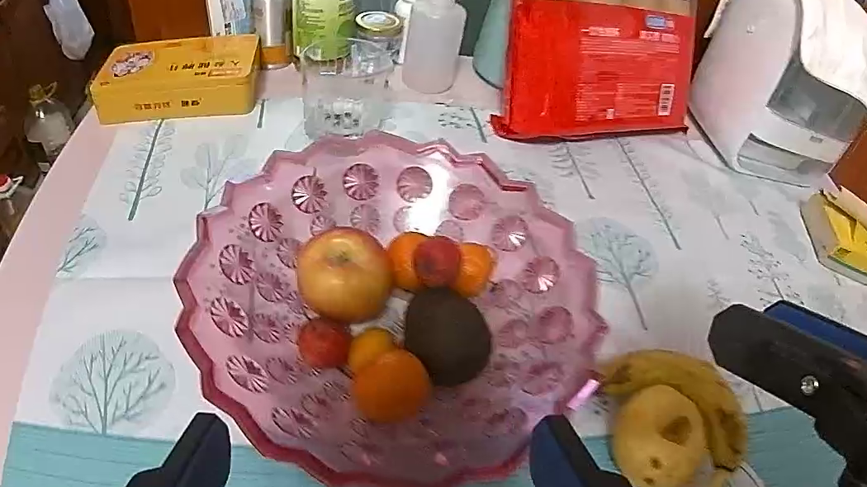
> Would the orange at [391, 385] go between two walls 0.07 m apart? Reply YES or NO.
YES
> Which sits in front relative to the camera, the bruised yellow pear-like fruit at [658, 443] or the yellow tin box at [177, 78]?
the bruised yellow pear-like fruit
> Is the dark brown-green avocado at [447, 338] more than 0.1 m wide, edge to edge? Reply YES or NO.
NO
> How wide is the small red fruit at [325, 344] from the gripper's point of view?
0.035 m
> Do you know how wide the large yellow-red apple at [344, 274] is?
0.064 m
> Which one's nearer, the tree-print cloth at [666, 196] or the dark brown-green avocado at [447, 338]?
the dark brown-green avocado
